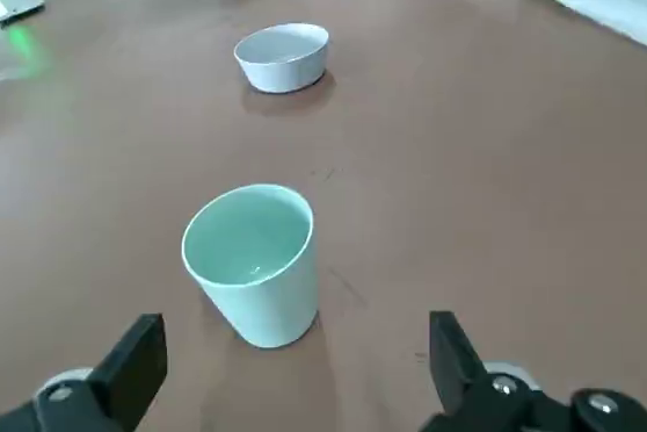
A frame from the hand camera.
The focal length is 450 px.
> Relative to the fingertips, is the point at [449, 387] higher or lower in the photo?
In the photo, the point at [449, 387] appears lower than the fingertips.
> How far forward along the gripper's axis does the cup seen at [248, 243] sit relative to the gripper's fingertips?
The cup seen at [248, 243]: 151 mm.
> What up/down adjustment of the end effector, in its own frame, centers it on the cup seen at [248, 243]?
Move the gripper 22 mm down.
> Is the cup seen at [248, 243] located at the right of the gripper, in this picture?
no
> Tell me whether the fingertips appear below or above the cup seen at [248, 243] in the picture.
In the picture, the fingertips are below the cup seen at [248, 243].
